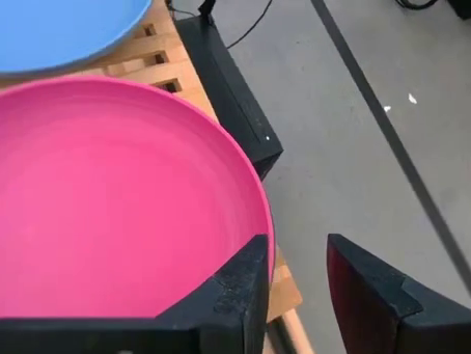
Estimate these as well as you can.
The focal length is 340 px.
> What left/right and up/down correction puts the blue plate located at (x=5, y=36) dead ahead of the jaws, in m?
0.204 m to the left; 0.075 m up
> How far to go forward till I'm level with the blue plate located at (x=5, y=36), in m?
0.170 m
